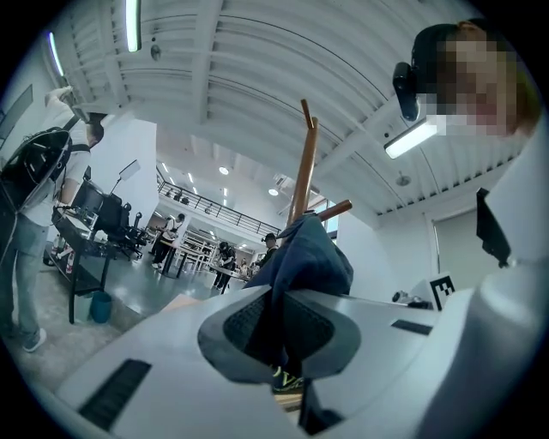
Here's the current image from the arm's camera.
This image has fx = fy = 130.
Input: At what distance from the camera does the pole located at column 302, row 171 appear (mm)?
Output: 259 millimeters
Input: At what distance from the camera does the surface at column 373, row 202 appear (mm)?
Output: 2192 millimeters
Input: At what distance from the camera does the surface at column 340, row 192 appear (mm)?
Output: 2110 millimeters
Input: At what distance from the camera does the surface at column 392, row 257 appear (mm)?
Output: 2003 millimeters
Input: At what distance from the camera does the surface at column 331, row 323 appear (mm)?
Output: 72 millimeters
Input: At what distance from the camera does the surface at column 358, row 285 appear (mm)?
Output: 2520 millimeters
